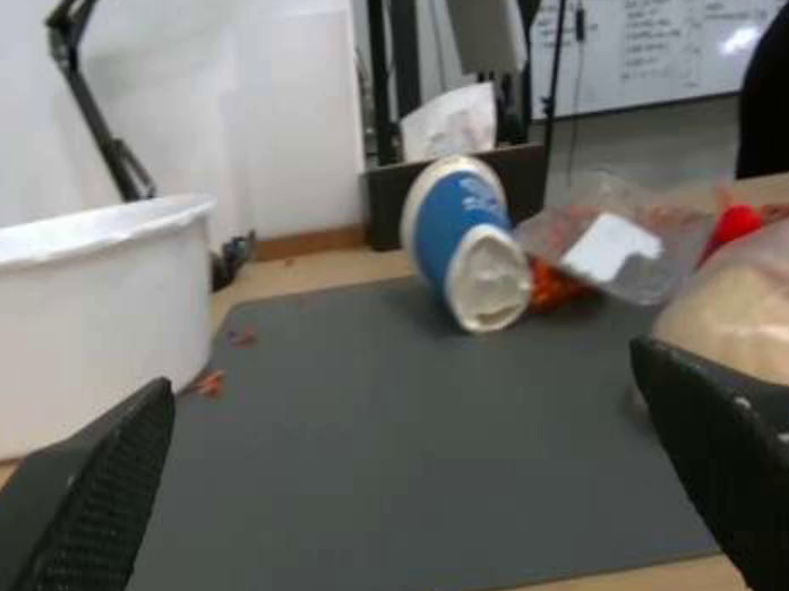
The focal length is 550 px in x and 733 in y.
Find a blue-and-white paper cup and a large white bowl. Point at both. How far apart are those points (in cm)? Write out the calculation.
Blue-and-white paper cup: pixel (461, 245), depth ~ 37.4 cm
Large white bowl: pixel (15, 330), depth ~ 28.7 cm
Gap across the image ~ 25.4 cm
Depth gap = 37.4 - 28.7 = 8.7 cm
Straight-line distance = sqrt(gap across the image**2 + depth gap**2) = sqrt(25.4**2 + 8.7**2) = 26.8 cm
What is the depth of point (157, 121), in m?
0.75
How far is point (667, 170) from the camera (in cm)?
278.9
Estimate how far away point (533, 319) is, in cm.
39.1
